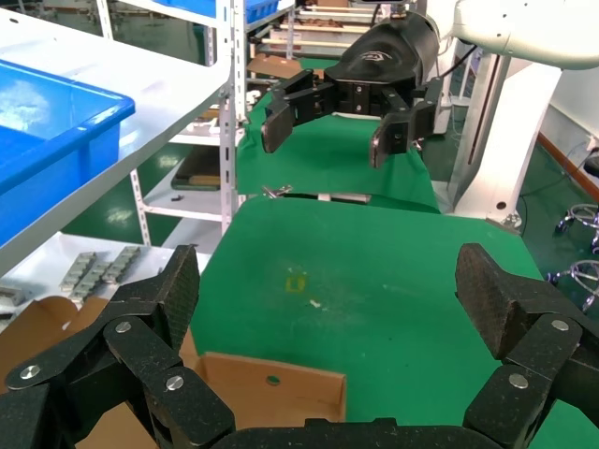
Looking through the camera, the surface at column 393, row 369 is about 54.2 centimeters away.
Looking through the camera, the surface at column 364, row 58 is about 33.9 centimeters away.
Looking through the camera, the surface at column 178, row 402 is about 8.1 centimeters away.
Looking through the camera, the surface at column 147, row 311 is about 11.4 centimeters away.
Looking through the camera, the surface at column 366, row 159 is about 134.3 centimeters away.
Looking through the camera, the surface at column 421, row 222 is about 85.0 centimeters away.
